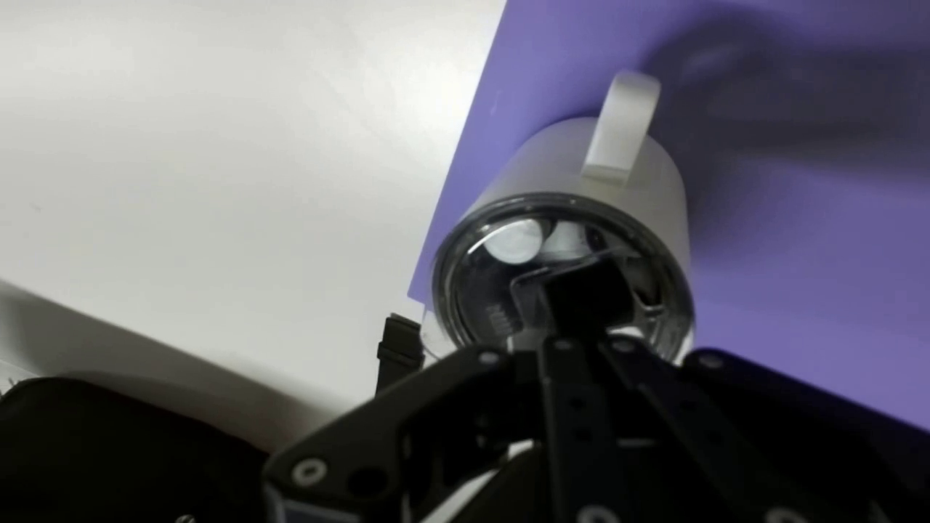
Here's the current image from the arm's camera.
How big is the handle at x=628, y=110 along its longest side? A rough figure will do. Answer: 4 centimetres.
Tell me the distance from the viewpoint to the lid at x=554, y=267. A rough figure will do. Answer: 18 centimetres.
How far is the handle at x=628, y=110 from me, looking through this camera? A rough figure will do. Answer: 16 centimetres.
